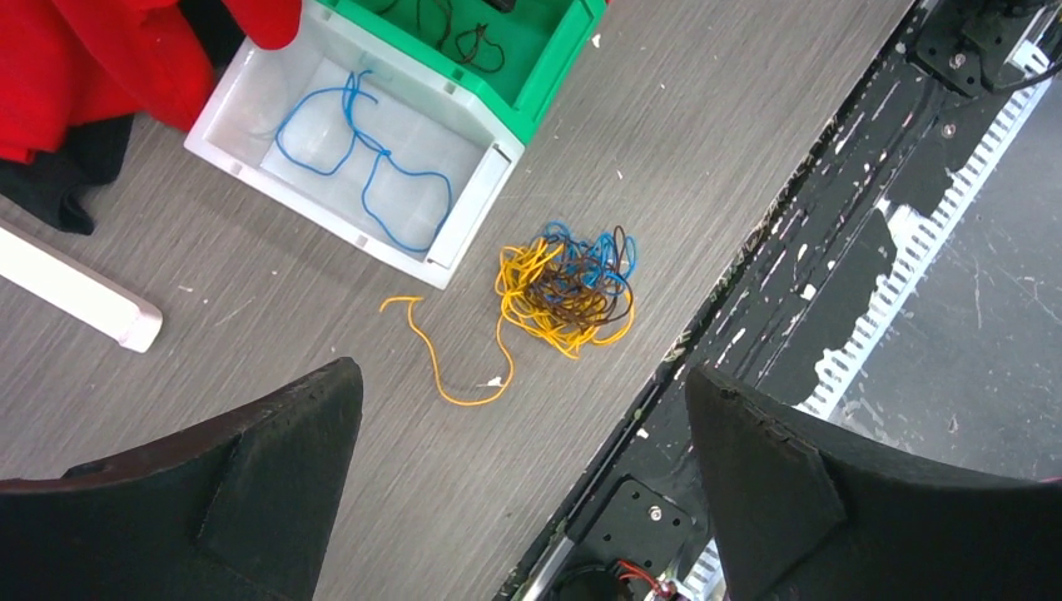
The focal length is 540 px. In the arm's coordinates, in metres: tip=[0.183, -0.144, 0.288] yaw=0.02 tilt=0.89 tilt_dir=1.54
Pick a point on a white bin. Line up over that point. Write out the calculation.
White bin: pixel (440, 122)
Going straight down, the gripper lands at: (507, 331)
Error right in the image ≈ -0.050 m
Error up in the image ≈ 0.156 m
Image right, in the arm's axes = (cos(yaw), sin(yaw)) = (cos(0.02), sin(0.02)) = (1.000, 0.020)
Image up, in the arm's axes = (-sin(yaw), cos(yaw)) = (-0.020, 1.000)
Move = error right × image right + error up × image up = -0.050 × (1.000, 0.020) + 0.156 × (-0.020, 1.000) = (-0.053, 0.155) m
Target = tip + move = (0.183, -0.144) + (-0.053, 0.155) = (0.130, 0.011) m
Length of the move = √((-0.053)² + 0.155²) = 0.164 m
Already lined up (within 0.02 m)? 0.164 ≥ 0.02, so no
